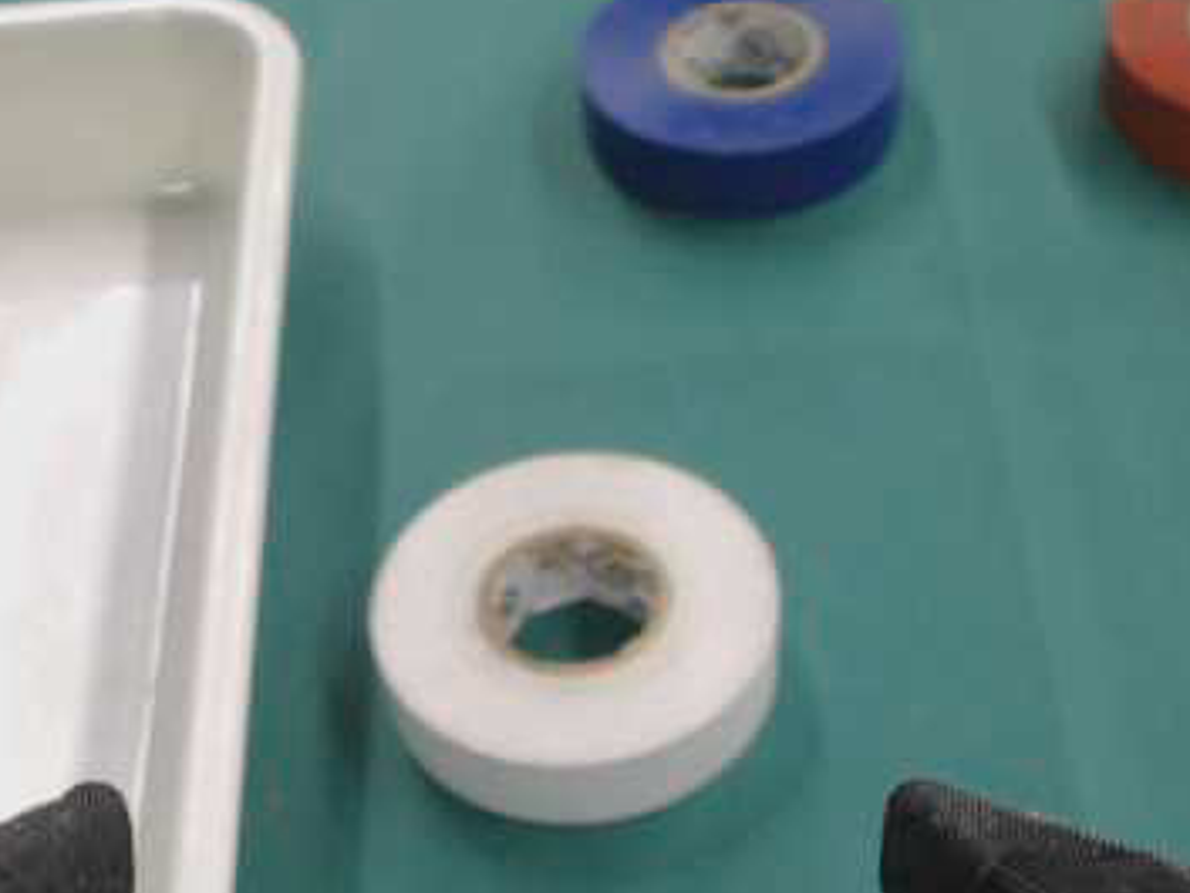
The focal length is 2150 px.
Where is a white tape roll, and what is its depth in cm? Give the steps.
Pixel: (541, 739)
Opposite edges: (372, 640), (777, 640)
Size in the image = 777 - 372 = 405 px
Actual size ≈ 7.4 cm
Distance from the camera = focal length * actual size / size in the image = 2150 * 7.4 / 405 = 39.3 cm
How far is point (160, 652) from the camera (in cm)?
42.3
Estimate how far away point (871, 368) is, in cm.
45.3
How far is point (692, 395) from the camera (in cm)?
45.4
